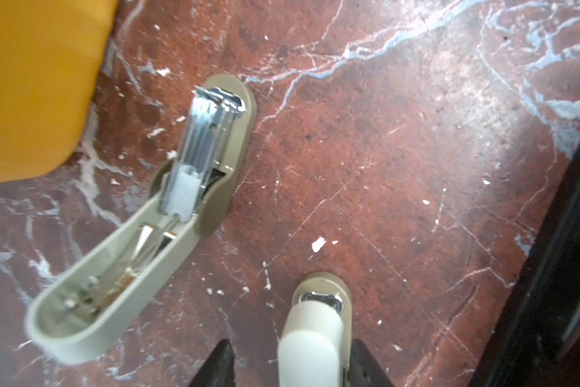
Operator: How big is the sideways gap from the hand to the cream-white oblong block seen at (313, 357), and which way?
Robot: Probably 0.3 in right.
Operator: How far is the cream-white oblong block seen at (313, 357) from where the picture was taken?
Robot: About 3.4 in.
